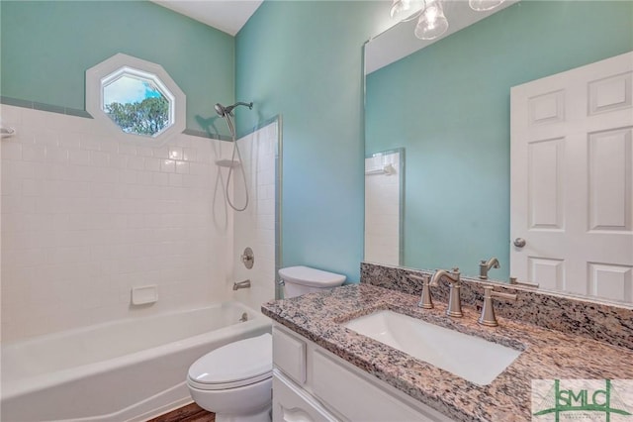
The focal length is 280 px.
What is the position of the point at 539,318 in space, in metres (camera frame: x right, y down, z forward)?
(0.65, 0.31, 0.82)

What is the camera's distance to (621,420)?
17.8 inches

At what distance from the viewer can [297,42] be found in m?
1.84

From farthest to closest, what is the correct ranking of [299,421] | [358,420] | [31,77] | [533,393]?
[31,77]
[299,421]
[358,420]
[533,393]

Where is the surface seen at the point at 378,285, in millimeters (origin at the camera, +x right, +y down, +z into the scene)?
(281, 339, 1284)

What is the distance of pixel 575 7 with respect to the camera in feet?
2.68

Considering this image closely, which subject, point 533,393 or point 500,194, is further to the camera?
point 500,194

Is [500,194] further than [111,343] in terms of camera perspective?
No

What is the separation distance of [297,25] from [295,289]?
1670 mm

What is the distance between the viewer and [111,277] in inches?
80.4

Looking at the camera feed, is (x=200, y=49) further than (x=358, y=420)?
Yes

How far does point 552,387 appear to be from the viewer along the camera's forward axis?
528 mm

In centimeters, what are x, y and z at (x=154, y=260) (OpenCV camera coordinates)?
(-127, 38, 222)

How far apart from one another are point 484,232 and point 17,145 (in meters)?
2.58

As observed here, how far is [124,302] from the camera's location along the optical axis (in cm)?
209

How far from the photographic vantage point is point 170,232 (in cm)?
229

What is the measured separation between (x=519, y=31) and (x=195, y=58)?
7.79 feet

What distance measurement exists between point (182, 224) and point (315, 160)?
1.35 m

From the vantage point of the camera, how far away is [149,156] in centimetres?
220

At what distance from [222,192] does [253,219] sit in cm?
48

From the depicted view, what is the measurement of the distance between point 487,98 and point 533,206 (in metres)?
0.41

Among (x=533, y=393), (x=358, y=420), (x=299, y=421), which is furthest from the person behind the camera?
(x=299, y=421)

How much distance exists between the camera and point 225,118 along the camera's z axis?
8.20ft
